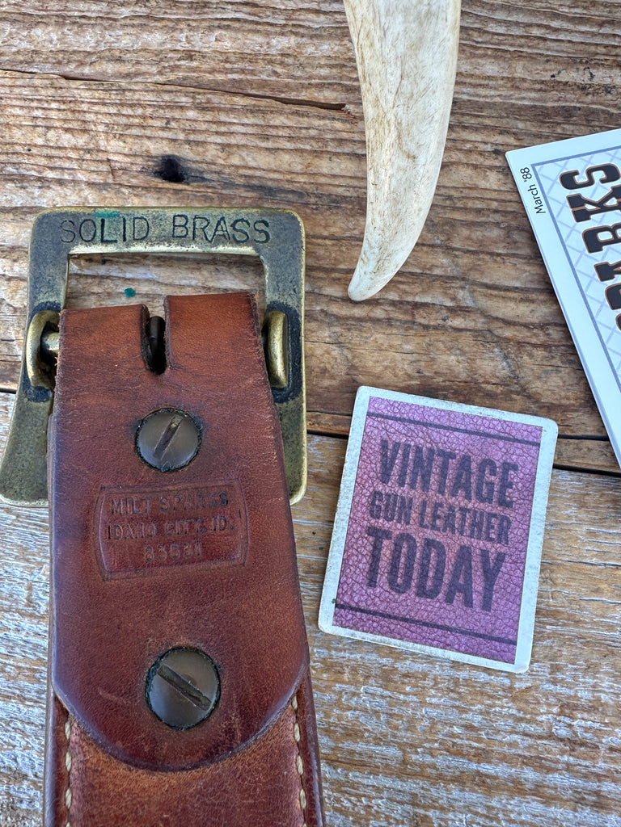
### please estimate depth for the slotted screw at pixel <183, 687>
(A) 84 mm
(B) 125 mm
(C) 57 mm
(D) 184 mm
B

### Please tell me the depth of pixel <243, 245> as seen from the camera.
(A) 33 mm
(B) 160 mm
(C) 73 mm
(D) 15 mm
B

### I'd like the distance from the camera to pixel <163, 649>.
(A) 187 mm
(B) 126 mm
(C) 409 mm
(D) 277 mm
B

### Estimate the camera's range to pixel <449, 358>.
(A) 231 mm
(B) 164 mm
B

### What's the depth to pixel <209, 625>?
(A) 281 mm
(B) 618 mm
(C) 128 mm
C

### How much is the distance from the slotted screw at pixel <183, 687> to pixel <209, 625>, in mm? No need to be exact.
9 mm

